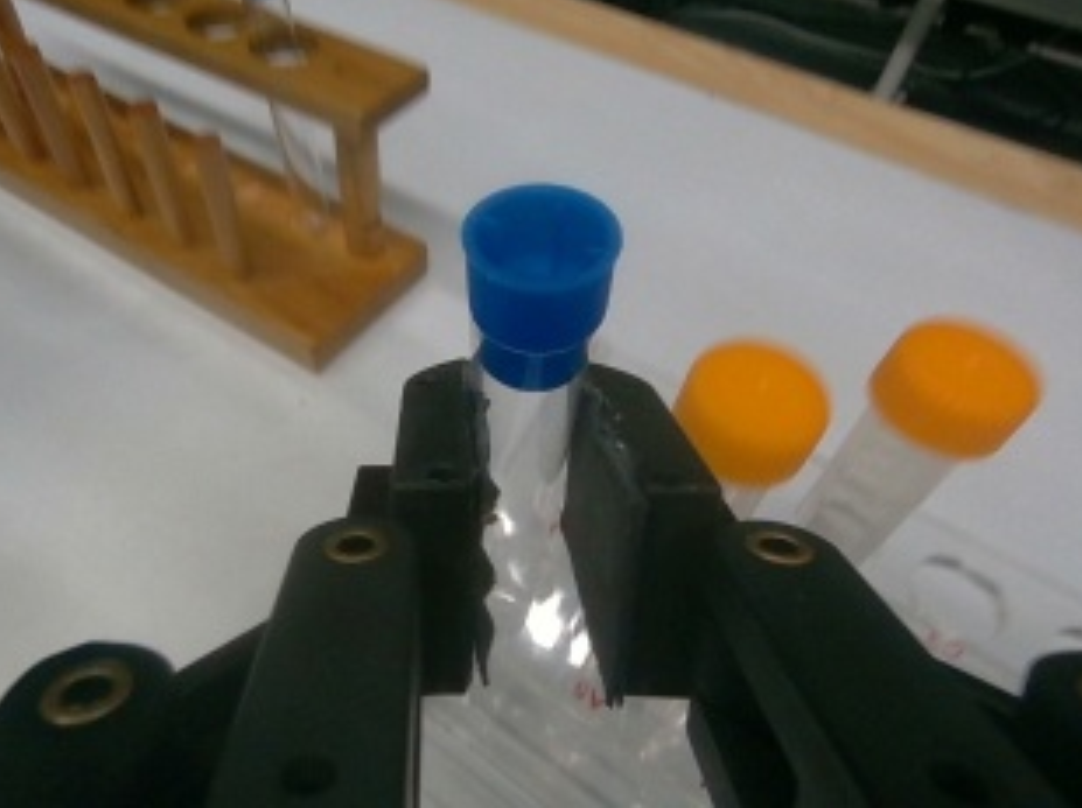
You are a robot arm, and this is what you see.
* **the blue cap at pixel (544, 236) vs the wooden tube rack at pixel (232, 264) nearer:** The blue cap.
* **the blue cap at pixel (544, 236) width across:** 1.2 cm.
